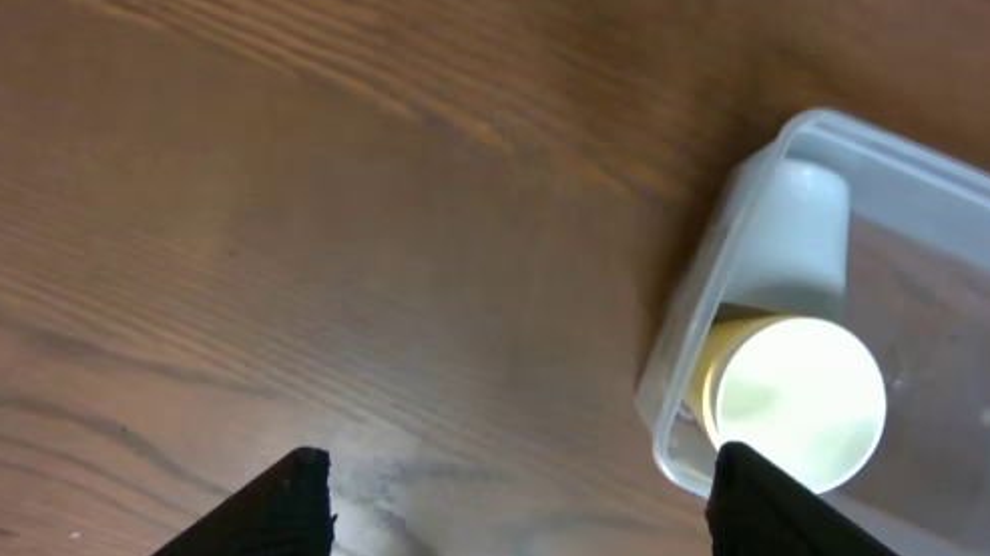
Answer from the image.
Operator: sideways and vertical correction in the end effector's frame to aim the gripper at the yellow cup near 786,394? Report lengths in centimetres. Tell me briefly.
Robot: It's 12.4 cm to the right and 11.3 cm down.
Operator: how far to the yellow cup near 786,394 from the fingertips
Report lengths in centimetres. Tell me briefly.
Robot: I estimate 23.2 cm.
